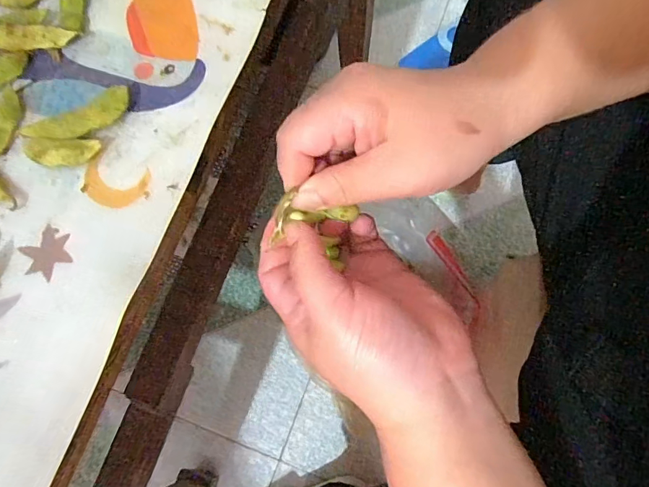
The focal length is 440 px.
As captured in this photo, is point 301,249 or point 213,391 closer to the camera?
point 301,249

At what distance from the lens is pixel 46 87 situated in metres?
0.210

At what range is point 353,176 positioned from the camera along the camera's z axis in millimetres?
202

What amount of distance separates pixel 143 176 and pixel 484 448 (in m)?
0.186

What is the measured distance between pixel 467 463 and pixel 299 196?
0.443 feet

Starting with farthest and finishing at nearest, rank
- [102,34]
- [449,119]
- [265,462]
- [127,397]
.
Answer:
[265,462], [127,397], [102,34], [449,119]

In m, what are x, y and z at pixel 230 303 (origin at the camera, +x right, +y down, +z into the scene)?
(-0.150, 0.096, 0.696)

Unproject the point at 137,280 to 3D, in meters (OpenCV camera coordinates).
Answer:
(-0.078, 0.016, 0.182)

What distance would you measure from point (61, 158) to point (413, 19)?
807 mm

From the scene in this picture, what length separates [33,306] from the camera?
182mm

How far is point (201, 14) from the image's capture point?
0.713 feet

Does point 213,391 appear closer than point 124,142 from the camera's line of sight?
No

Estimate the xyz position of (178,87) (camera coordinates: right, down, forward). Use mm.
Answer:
(-69, -73, 206)

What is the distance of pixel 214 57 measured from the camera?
0.210 metres

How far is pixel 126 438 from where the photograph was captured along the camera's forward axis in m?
0.317

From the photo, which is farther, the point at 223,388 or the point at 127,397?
the point at 223,388

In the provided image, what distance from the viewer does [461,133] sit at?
190mm

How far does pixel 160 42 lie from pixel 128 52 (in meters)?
0.016

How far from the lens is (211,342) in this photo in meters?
0.676

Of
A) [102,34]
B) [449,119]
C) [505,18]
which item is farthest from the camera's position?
[505,18]

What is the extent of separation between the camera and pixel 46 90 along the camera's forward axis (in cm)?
20.9

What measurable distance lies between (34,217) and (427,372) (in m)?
0.182

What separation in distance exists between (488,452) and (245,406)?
0.541 meters
